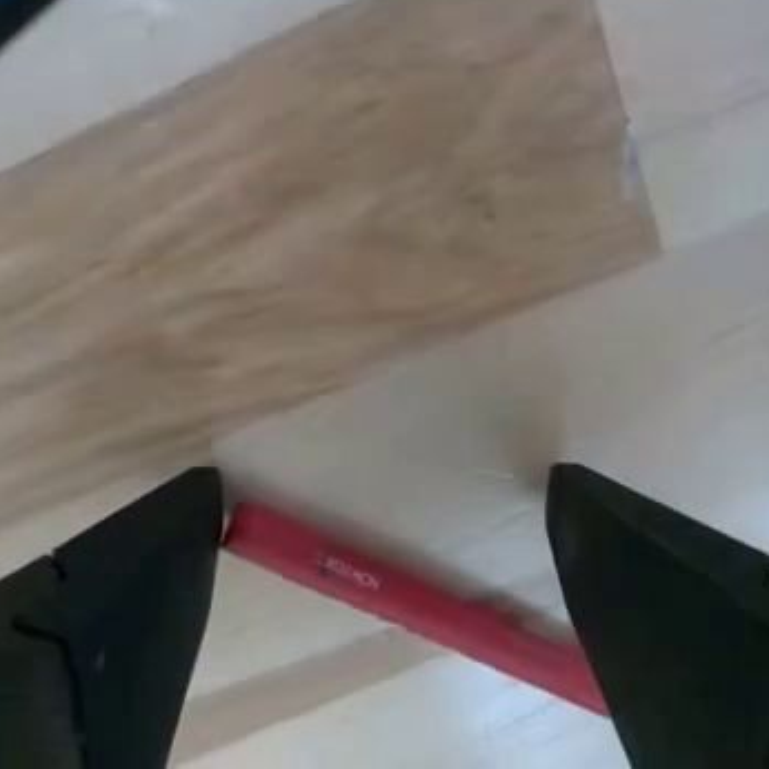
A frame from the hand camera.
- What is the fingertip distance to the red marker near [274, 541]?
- approximately 19 mm
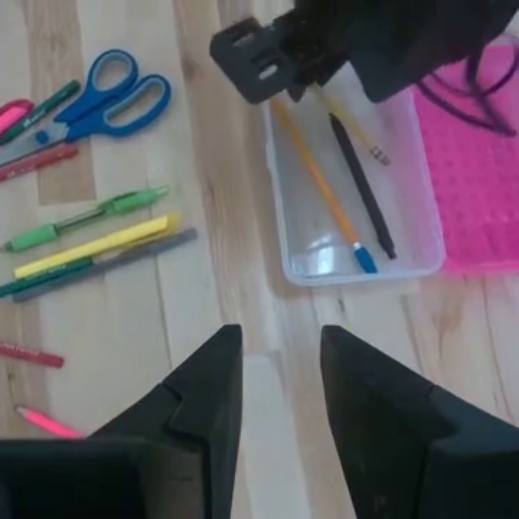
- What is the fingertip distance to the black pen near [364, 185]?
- approximately 333 mm
